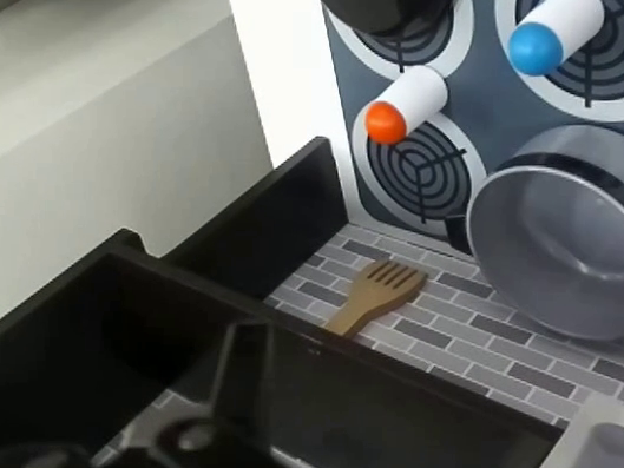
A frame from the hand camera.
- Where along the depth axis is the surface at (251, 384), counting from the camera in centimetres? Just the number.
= 13.1
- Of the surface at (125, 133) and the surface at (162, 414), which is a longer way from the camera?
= surface at (125, 133)
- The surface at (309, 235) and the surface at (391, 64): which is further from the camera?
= surface at (309, 235)
